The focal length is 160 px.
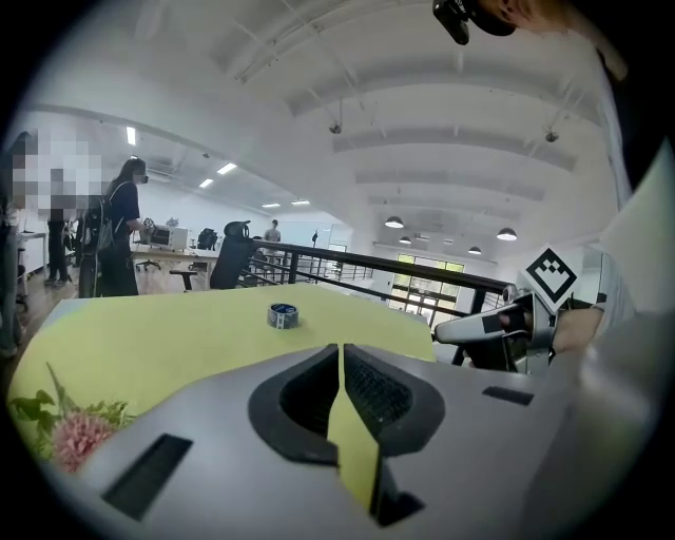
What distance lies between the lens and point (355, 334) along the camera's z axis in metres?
0.46

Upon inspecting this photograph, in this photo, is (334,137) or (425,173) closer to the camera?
(334,137)

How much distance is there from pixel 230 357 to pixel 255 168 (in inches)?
113.83

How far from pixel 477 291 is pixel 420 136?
343.1cm

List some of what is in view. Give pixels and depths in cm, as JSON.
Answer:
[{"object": "tape", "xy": [283, 314], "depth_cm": 41.1}]

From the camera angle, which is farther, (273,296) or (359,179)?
(359,179)

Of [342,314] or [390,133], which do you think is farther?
[390,133]

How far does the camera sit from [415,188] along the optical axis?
419.8 centimetres

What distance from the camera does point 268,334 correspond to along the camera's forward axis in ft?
1.20

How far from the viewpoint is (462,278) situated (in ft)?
2.38

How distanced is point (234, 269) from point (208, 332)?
93.9 cm

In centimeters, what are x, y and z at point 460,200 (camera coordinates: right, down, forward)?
(373.7, -209.2, 399.6)

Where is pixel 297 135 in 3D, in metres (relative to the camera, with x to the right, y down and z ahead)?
(-0.810, -2.648, 2.572)

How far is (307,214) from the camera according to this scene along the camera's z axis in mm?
5606

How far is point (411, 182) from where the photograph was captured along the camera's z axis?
394.1cm

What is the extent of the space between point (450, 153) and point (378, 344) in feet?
14.11

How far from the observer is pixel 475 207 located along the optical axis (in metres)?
3.88

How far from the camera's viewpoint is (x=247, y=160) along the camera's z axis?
2.02 meters
